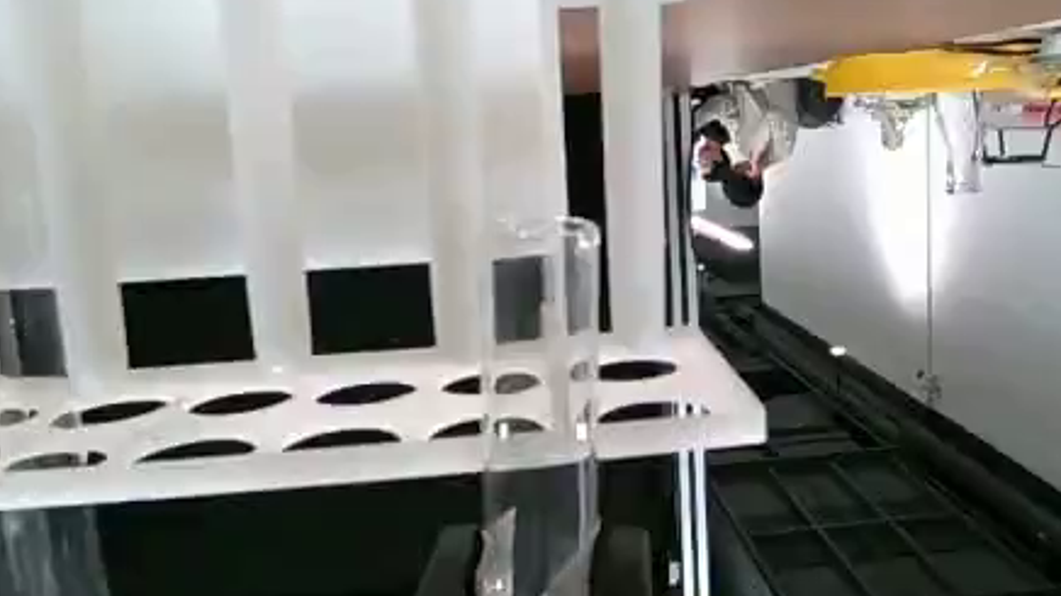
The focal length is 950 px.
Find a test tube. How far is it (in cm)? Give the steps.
Pixel: (541, 319)
Edges: (484, 529), (596, 531)
Size in pixels = √((596 - 484)² + (531 - 529)²) = 112 px
Actual size ≈ 1.7 cm
Distance = focal length × actual size / size in pixels = 950 × 1.7 / 112 = 14.4 cm
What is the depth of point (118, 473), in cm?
15.6
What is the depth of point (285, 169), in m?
0.14
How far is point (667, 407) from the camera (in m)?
0.18
